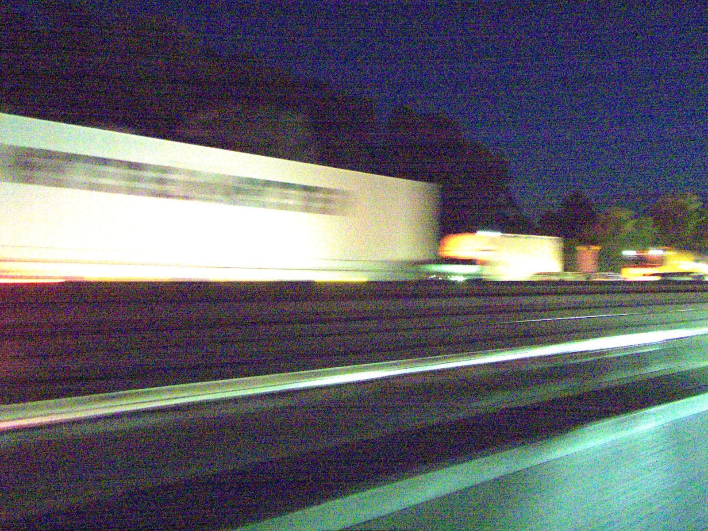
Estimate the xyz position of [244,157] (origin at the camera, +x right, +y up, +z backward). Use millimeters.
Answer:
(-2740, 2588, -11018)

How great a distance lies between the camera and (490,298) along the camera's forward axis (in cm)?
512

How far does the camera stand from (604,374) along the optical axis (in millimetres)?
5820

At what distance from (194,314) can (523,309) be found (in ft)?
12.9

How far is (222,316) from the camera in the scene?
12.0 ft

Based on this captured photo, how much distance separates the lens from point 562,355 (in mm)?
6655

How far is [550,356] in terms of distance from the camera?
6188 mm

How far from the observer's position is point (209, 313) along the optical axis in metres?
3.54

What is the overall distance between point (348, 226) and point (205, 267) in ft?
13.2

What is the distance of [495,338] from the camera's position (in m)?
5.25

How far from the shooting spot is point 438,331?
4735mm

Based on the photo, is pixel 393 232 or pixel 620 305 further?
pixel 393 232

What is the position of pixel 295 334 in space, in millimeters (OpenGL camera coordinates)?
(-525, -591, -3922)

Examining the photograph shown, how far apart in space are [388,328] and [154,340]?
2151mm

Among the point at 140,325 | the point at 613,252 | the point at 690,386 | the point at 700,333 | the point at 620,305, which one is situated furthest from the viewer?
the point at 613,252

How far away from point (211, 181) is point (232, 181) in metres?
0.51

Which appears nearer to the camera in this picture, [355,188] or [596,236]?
[355,188]

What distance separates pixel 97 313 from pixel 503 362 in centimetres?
460

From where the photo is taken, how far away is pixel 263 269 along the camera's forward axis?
11.2 meters

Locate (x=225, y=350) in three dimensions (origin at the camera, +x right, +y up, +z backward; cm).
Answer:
(-104, -66, -358)

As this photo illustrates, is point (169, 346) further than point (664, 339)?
No

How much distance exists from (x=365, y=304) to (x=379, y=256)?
28.5ft

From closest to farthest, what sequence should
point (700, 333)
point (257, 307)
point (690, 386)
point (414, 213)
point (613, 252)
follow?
point (257, 307), point (690, 386), point (700, 333), point (414, 213), point (613, 252)
